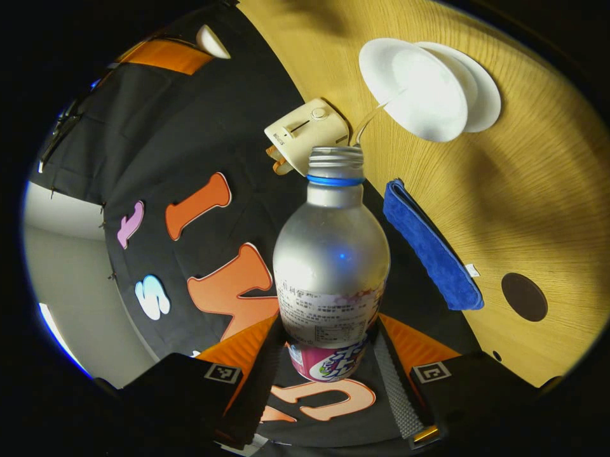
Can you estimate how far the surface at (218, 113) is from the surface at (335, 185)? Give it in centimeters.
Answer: approx 63.9 centimeters
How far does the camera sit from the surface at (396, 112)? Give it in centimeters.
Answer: It's about 11.2 centimeters away.
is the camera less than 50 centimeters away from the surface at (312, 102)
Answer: Yes.
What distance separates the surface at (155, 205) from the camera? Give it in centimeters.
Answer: 59.2 centimeters from the camera.
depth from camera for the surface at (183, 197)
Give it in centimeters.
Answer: About 58.6 centimeters from the camera.
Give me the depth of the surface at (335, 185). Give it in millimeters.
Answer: Roughly 80 millimeters from the viewpoint.
